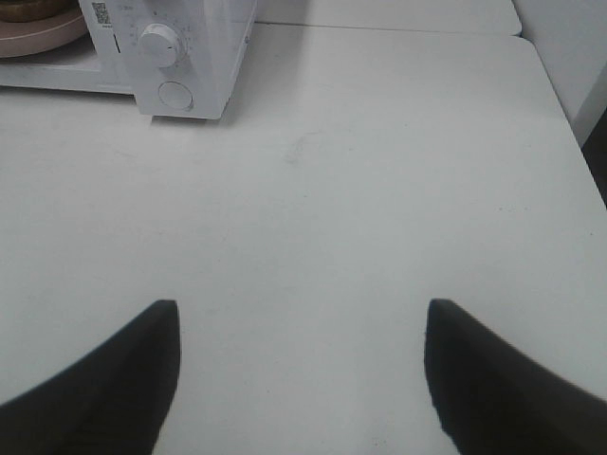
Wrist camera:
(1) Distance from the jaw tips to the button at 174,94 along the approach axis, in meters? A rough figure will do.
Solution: Estimated 0.41 meters.
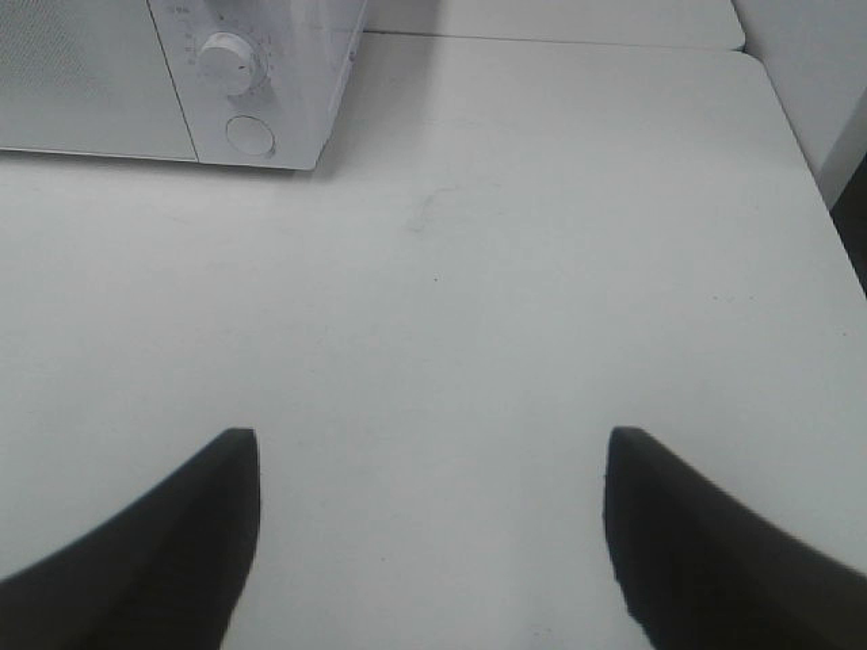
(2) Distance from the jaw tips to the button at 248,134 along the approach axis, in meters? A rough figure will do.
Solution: Estimated 0.41 meters.
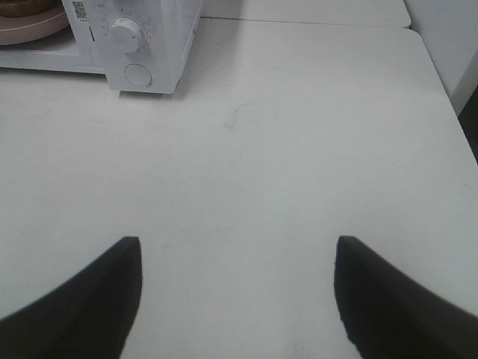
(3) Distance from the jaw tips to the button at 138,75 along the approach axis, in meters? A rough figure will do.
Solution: Estimated 0.41 meters.
